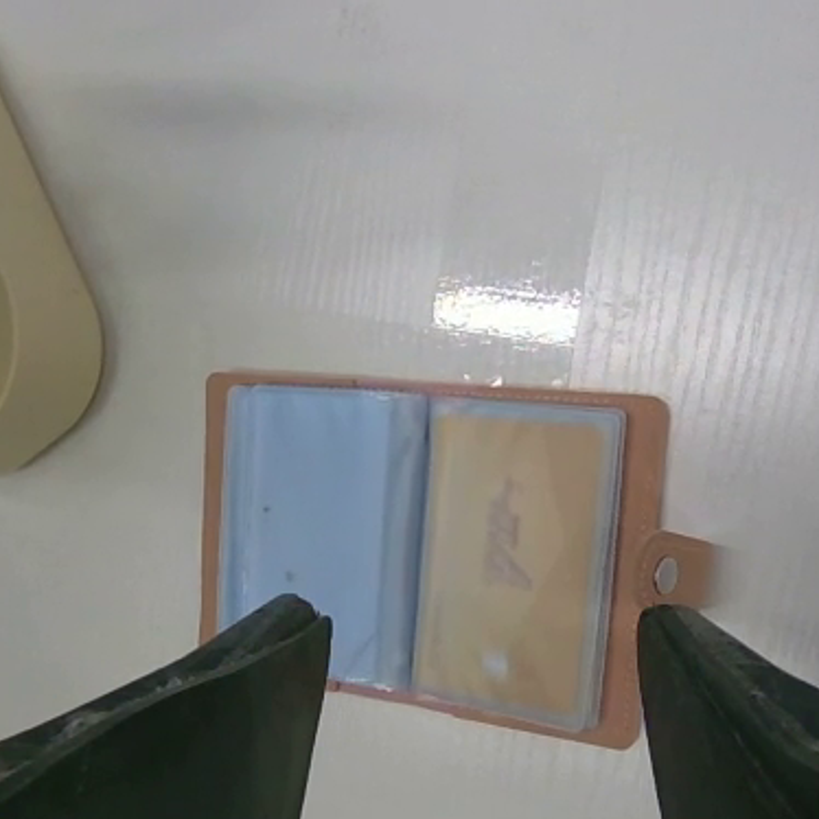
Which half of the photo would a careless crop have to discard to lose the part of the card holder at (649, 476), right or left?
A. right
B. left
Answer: A.
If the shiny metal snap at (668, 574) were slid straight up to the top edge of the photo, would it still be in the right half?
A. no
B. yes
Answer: B.
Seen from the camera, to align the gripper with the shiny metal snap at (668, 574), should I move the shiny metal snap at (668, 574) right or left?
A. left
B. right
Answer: A.
